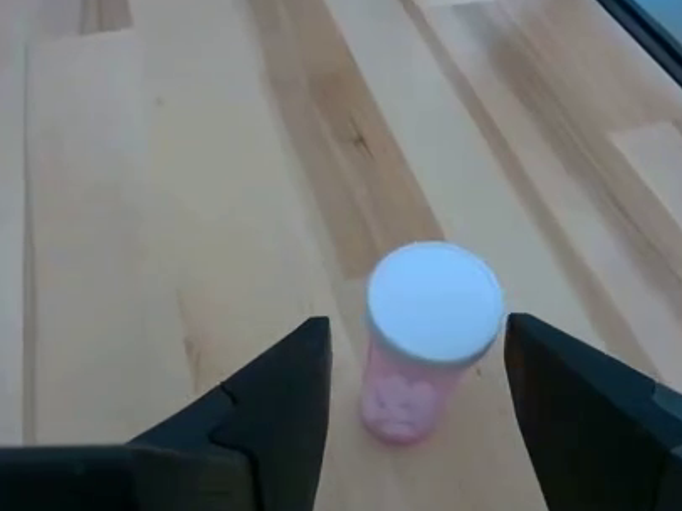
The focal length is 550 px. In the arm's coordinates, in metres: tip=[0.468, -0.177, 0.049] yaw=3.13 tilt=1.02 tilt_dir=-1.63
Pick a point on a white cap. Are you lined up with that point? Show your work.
White cap: at (434, 301)
Where the gripper would land, going straight down: (418, 340)
Gap right in the picture ~ 0.002 m
Gap up in the picture ~ 0.003 m
Picture right, in the arm's axes = (cos(yaw), sin(yaw)) = (cos(3.13), sin(3.13)) = (-1.000, 0.012)
Picture up, in the arm's axes = (-sin(yaw), cos(yaw)) = (-0.012, -1.000)
Move = gap right * picture right + gap up * picture up = 0.002 * (-1.000, 0.012) + 0.003 * (-0.012, -1.000) = (-0.002, -0.003) m
Target = tip + move = (0.468, -0.177) + (-0.002, -0.003) = (0.466, -0.180) m
Length of the move = sqrt((-0.002)**2 + (-0.003)**2) = 0.004 m
Lined up (within 0.02 m)? 0.004 < 0.02, so yes
